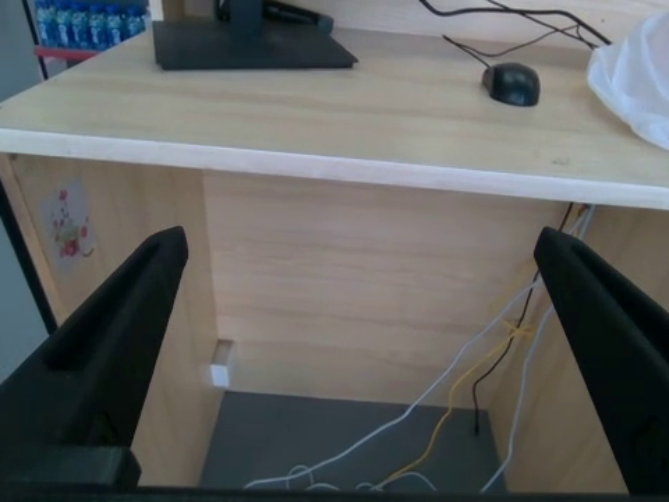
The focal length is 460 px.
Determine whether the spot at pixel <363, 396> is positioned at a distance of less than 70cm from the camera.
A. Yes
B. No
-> B
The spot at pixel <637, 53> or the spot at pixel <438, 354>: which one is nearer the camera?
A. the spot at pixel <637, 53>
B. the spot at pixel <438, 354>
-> A
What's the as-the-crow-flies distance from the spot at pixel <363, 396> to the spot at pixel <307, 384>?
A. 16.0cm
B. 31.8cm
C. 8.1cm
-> A
